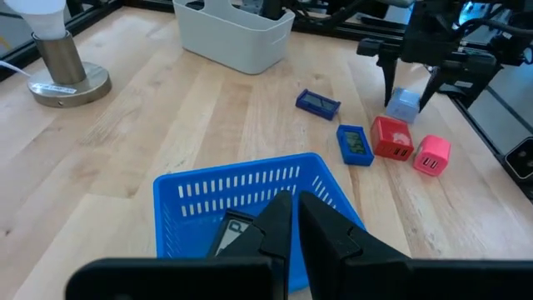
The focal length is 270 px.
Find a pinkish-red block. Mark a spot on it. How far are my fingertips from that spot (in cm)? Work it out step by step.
Where the fingertips would meet: at (293, 200), depth ≈ 11.0 cm
Pinkish-red block: at (431, 154), depth ≈ 33.2 cm
Forward = object depth - fingertip depth = 33.2 - 11.0 = 22.2 cm
Right of the fingertips ≈ 19.2 cm
Down from the fingertips ≈ -1.7 cm
Total distance = sqrt(forward^2 + right^2 + down^2) = sqrt(22.2^2 + 19.2^2 + (-1.7)^2) = 29.4 cm
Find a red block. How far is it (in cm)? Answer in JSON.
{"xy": [391, 137], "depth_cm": 35.2}
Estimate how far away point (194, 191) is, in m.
0.240
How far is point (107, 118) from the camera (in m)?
0.353
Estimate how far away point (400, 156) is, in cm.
36.0
